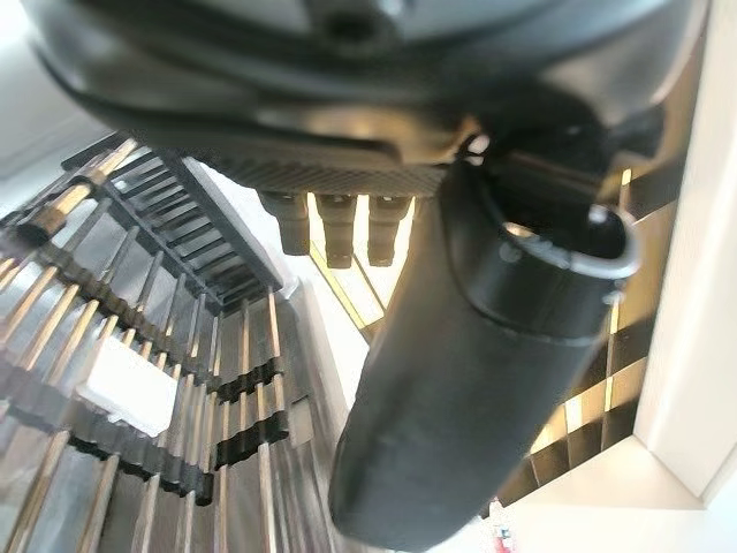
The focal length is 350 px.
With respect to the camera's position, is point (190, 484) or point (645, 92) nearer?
point (645, 92)

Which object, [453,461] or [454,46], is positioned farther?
[453,461]

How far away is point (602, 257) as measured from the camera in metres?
0.055

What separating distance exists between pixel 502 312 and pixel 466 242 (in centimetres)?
1.2

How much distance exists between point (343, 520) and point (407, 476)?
1.31 inches

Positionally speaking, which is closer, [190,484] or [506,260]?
[506,260]

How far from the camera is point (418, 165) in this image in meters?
0.062

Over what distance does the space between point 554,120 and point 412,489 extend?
0.078 meters

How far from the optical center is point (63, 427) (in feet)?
0.630

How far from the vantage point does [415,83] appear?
4.7cm

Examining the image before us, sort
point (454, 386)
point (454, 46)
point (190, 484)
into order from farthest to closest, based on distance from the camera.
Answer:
point (190, 484), point (454, 386), point (454, 46)

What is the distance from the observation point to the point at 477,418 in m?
0.066

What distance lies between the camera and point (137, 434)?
0.231 m

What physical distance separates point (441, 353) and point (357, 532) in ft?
0.220

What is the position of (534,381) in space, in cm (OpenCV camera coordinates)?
(2.6, 1.5, 6.0)

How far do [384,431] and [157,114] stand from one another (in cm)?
7.0

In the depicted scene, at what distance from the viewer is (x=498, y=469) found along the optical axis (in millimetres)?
74

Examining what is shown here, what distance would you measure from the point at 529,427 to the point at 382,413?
0.029m

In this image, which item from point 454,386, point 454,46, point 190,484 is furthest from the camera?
point 190,484

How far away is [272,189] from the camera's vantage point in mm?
80

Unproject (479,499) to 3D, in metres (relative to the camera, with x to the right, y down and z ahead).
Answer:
(0.022, 0.047, 0.080)

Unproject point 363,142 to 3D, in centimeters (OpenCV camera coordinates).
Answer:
(-0.3, -2.4, 5.6)

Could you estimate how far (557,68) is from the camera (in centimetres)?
4.4
